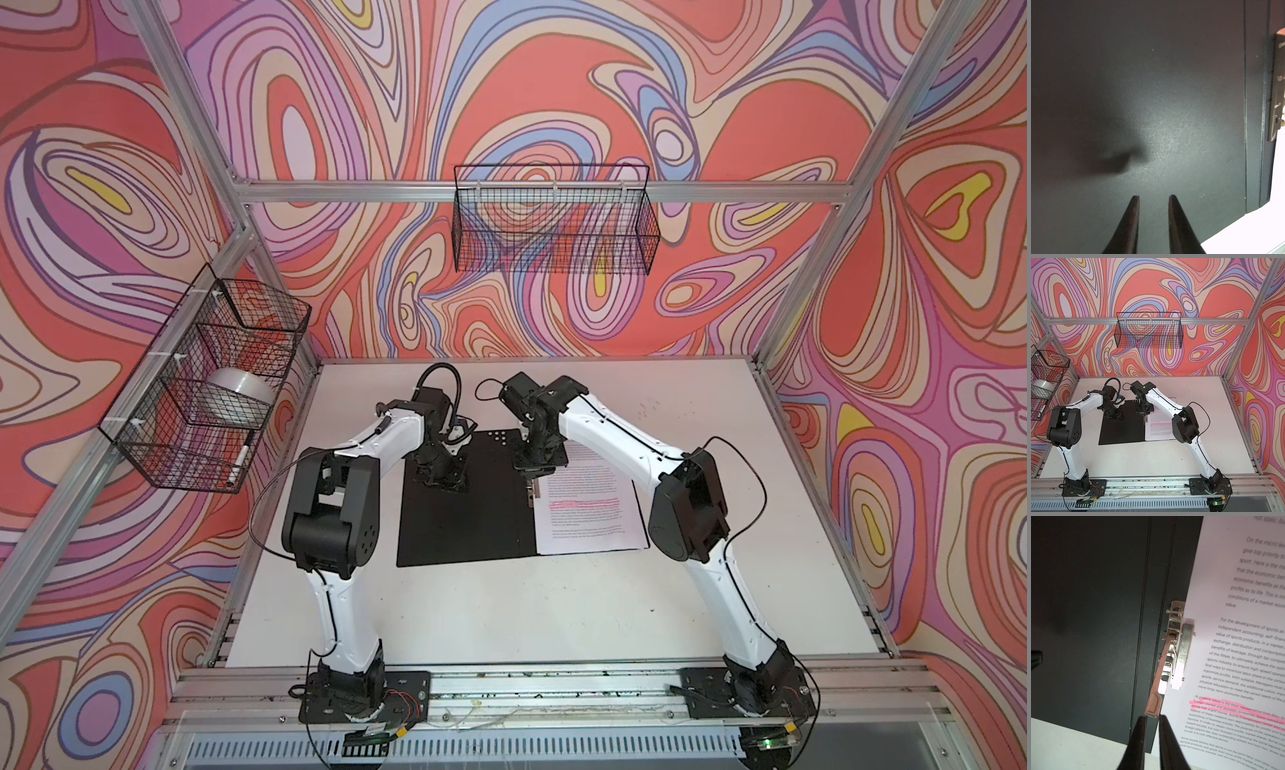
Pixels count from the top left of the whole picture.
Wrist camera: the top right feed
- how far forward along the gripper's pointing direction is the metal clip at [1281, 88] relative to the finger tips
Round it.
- about 7 centimeters
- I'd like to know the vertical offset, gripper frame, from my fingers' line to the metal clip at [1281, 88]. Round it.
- up: 6 centimeters
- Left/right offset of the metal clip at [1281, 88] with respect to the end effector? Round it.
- right: 12 centimeters
